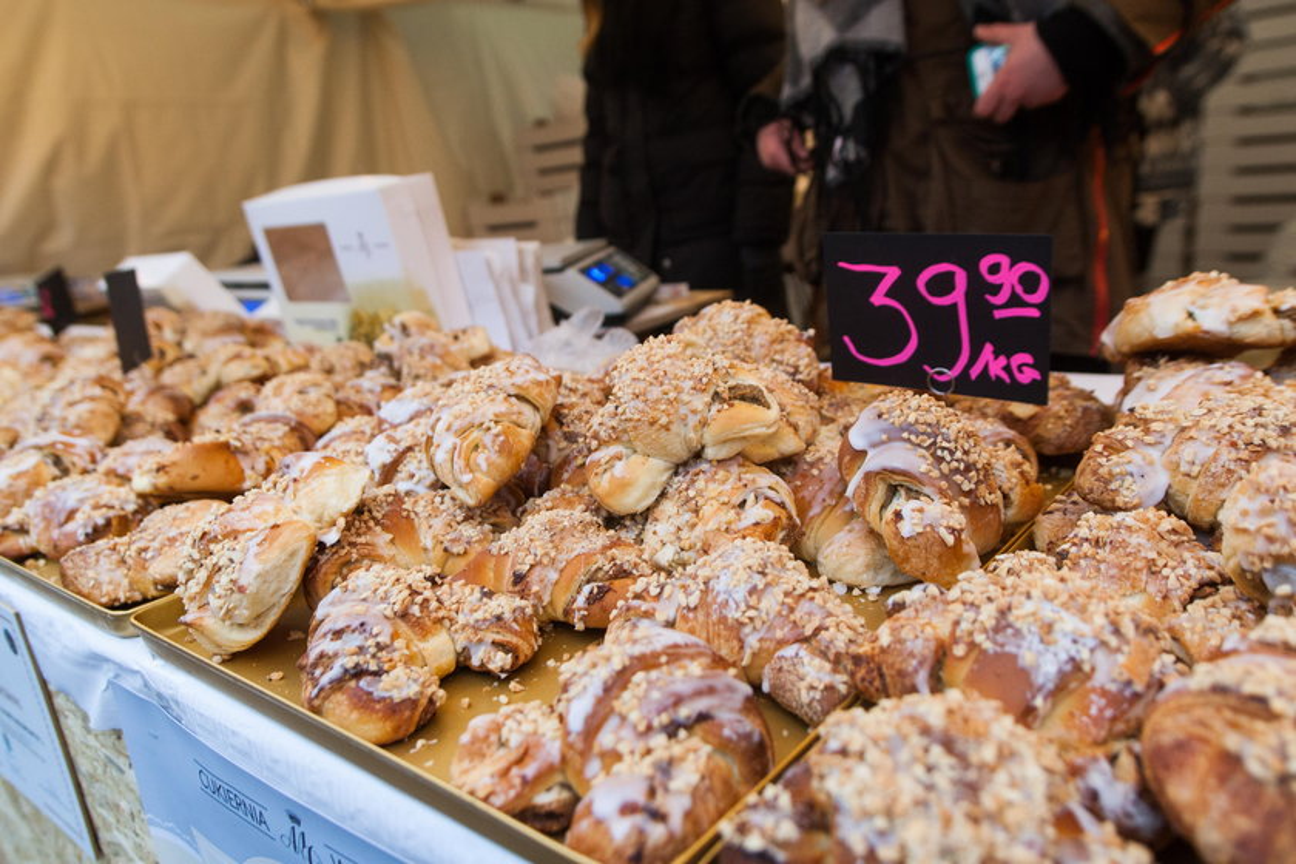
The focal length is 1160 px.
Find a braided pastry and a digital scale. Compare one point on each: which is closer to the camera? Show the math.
Braided pastry: at (1025, 648), depth ≈ 57.4 cm
Digital scale: at (596, 278), depth ≈ 141.6 cm
Depths: 57.4 < 141.6
Closer: braided pastry
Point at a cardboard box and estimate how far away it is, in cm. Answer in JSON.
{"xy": [357, 255], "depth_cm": 127.4}
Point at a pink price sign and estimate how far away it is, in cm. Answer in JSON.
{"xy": [941, 312], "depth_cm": 79.9}
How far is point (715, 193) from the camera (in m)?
1.922
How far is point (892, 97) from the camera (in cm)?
144.2
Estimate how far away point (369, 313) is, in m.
1.308
